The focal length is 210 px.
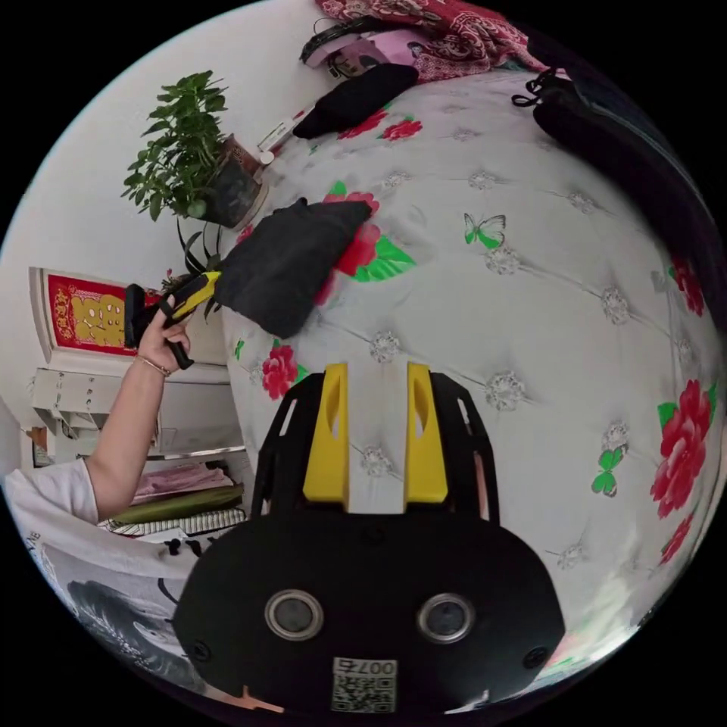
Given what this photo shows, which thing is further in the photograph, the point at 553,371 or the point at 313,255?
the point at 313,255

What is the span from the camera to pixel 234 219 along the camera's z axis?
40.5 cm

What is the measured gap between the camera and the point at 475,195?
0.167 meters

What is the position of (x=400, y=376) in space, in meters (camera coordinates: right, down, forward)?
(0.033, 0.006, 0.203)

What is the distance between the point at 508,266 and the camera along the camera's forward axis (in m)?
0.154

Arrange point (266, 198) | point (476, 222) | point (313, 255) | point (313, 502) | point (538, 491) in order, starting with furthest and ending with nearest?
1. point (266, 198)
2. point (313, 255)
3. point (476, 222)
4. point (538, 491)
5. point (313, 502)

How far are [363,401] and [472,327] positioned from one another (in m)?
0.128

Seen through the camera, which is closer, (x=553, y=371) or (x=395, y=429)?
(x=553, y=371)

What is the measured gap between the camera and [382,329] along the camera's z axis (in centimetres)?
21.5

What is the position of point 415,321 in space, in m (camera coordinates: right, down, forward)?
(0.048, -0.047, 0.198)

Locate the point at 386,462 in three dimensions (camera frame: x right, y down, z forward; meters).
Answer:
(0.021, 0.092, 0.202)

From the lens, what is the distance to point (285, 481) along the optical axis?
62 mm

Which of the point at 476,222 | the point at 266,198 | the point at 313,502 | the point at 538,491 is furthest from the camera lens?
the point at 266,198

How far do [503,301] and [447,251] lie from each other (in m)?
0.076

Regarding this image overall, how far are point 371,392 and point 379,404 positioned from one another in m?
0.015

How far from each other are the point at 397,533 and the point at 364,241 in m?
0.277

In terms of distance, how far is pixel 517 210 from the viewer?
145 millimetres

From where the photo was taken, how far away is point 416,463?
6.7 cm

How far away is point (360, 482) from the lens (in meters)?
0.215

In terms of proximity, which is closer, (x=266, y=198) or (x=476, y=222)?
(x=476, y=222)

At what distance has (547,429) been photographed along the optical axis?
0.132 m

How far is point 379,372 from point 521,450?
0.495ft

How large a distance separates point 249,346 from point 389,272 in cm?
27.1
